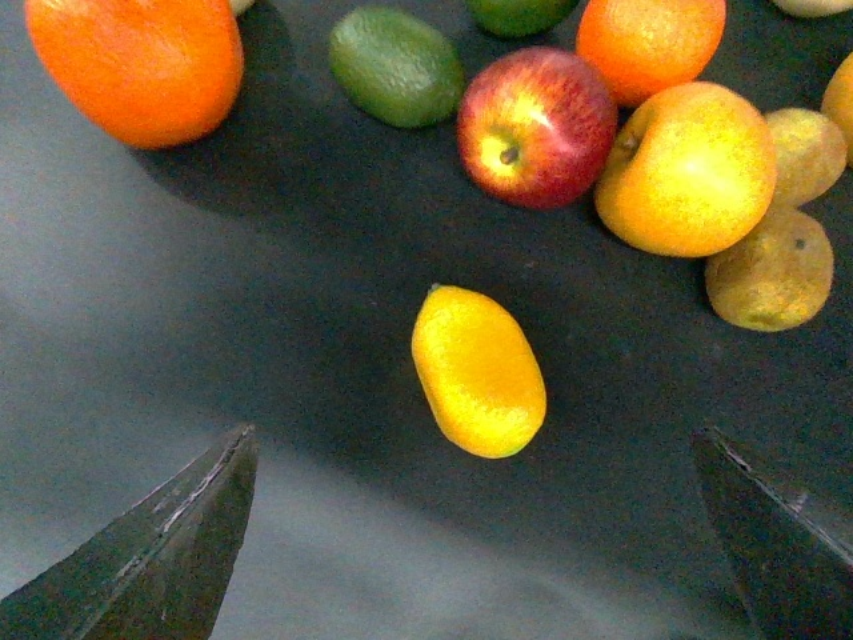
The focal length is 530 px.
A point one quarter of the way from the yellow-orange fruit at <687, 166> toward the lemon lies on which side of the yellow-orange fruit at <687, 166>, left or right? left
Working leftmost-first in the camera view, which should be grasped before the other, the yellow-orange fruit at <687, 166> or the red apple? the red apple
